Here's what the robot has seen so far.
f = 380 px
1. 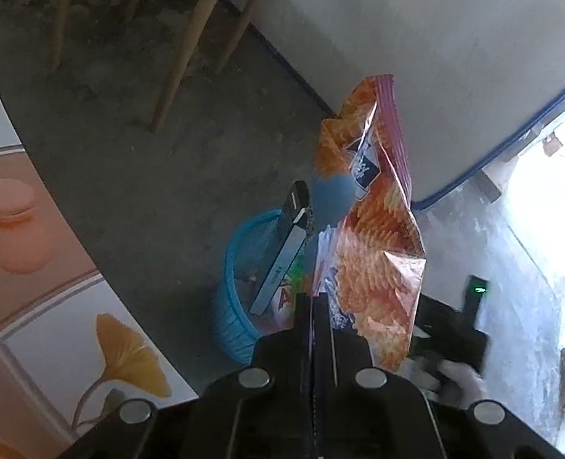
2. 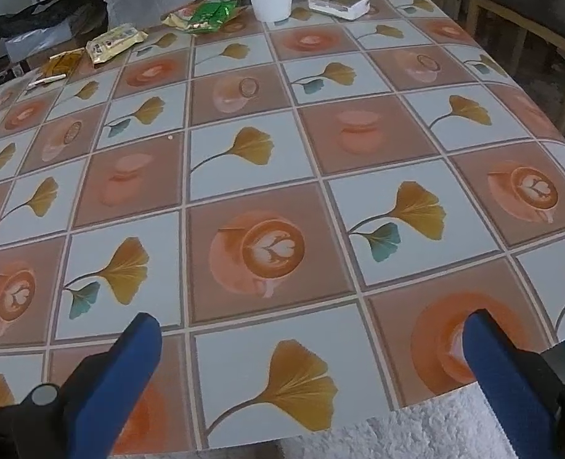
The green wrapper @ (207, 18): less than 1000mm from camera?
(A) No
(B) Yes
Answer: B
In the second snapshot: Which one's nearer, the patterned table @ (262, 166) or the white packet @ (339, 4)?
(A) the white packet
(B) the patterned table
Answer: B
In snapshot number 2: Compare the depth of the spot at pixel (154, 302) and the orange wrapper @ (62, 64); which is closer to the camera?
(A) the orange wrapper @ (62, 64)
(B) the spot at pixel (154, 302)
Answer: B
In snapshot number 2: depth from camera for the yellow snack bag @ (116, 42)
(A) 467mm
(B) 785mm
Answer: A
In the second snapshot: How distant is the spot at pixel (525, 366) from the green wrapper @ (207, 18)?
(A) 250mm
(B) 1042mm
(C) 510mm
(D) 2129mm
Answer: C
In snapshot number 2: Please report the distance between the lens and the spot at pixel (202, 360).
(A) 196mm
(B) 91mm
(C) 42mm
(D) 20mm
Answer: A
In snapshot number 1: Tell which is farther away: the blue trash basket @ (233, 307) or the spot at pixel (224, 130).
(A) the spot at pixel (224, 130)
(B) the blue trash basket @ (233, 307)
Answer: A
